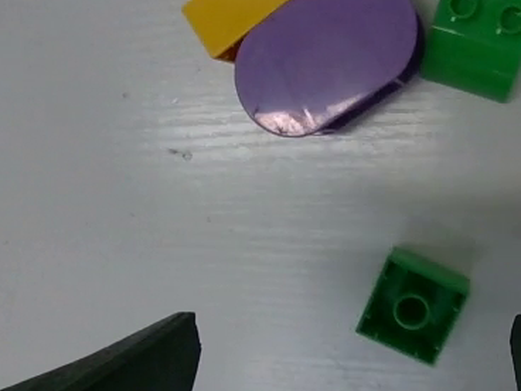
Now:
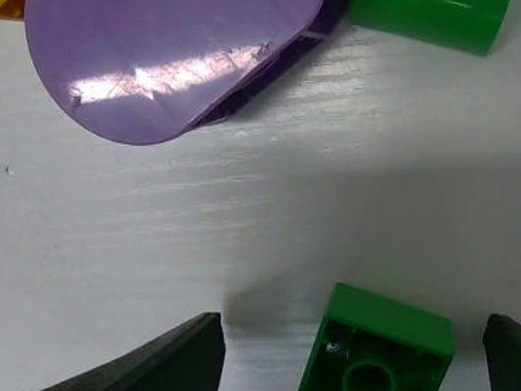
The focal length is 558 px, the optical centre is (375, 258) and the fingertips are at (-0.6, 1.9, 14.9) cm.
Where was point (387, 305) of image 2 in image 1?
[428, 262]
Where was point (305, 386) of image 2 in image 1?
[368, 309]
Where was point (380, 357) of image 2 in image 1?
[420, 293]
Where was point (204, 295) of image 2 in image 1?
[301, 250]
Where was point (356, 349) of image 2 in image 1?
[404, 288]
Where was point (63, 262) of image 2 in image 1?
[211, 223]
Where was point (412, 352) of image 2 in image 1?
[442, 289]
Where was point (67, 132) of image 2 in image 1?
[228, 133]
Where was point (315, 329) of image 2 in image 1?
[375, 277]
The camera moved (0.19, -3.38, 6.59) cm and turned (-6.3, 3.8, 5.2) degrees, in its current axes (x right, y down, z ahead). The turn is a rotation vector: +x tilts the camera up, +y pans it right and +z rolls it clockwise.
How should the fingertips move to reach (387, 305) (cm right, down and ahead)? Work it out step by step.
In image 1: (428, 262)
Lens distortion: small
Without the rotation = (428, 262) rotated by (6.3, -3.8, -5.2) degrees = (388, 197)
Shift in y = 197 − 305 = -108 px
Pixels from centre = 197 − 258 = -61 px
Depth = (focal length × move down − pixels from centre × move ahead) ÷ shift = (558 × (-3.38) − (-61) × 6.59) ÷ (-108) = (-1886.04 − (-401.99)) ÷ (-108) = -1484.05 ÷ (-108) = 13.7 cm
Right of the camera = (x − centre x) × depth ÷ focal length = (387 − 375) × 13.7 ÷ 558 = 0.3 cm
Down from the camera = (y − centre y) × depth ÷ focal length = (305 − 258) × 13.7 ÷ 558 = 1.2 cm
Offset = (right, down, depth) − fingertips = (0.3, 1.2, 13.7) − (-0.6, 1.9, 14.9) = (0.9, -0.7, -1.2) cm
Between the fingers? maybe
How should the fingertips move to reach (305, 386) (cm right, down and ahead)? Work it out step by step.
In image 1: (368, 309)
Lens distortion: small
Without the rotation = (368, 309) rotated by (6.3, -3.8, -5.2) degrees = (333, 250)
Shift in y = 250 − 386 = -136 px
Pixels from centre = 250 − 258 = -8 px
Depth = (focal length × move down − pixels from centre × move ahead) ÷ shift = (558 × (-3.38) − (-8) × 6.59) ÷ (-136) = (-1886.04 − (-52.72)) ÷ (-136) = -1833.32 ÷ (-136) = 13.5 cm
Right of the camera = (x − centre x) × depth ÷ focal length = (305 − 375) × 13.5 ÷ 558 = -1.7 cm
Down from the camera = (y − centre y) × depth ÷ focal length = (386 − 258) × 13.5 ÷ 558 = 3.1 cm
Offset = (right, down, depth) − fingertips = (-1.7, 3.1, 13.5) − (-0.6, 1.9, 14.9) = (-1.1, 1.2, -1.4) cm
Between the fingers? yes
